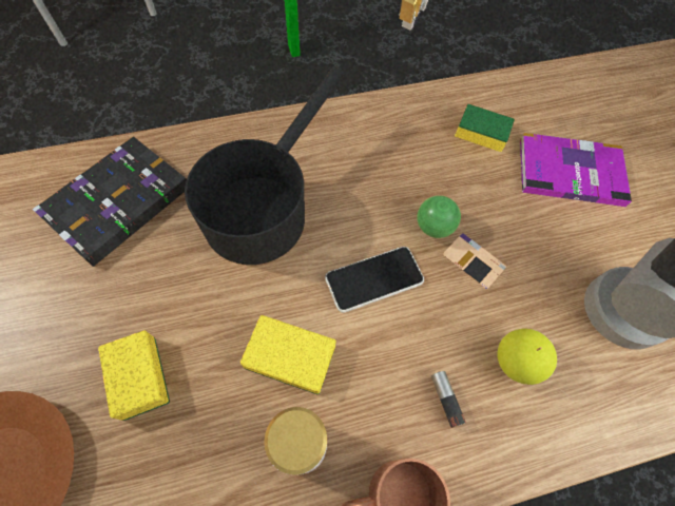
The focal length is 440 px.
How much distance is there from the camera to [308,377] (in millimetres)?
577

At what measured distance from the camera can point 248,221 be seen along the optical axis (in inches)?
27.95

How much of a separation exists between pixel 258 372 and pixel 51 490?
0.906 ft

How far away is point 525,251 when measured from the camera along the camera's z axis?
0.704 metres

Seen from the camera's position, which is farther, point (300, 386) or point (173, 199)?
point (173, 199)

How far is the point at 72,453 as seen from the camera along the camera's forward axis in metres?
0.538

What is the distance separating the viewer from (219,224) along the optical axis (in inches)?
27.82

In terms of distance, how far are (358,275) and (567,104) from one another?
553 millimetres

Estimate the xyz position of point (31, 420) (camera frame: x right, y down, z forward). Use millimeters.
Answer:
(-393, 215, 565)

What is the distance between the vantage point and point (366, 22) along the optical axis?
1897mm

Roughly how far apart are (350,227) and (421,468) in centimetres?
36.3

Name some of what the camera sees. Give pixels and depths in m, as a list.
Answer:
- card (475,260): 0.694 m
- battery (448,399): 0.580 m
- sponge (484,128): 0.775 m
- book (112,199): 0.696 m

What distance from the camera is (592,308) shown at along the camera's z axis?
2.108 feet

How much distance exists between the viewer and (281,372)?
579 mm

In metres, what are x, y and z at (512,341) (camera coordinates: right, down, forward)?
(0.230, 0.116, 0.581)

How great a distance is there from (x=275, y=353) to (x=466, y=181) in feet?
1.429

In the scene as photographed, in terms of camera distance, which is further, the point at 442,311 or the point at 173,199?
the point at 173,199

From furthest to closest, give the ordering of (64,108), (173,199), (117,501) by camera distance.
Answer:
(64,108)
(173,199)
(117,501)
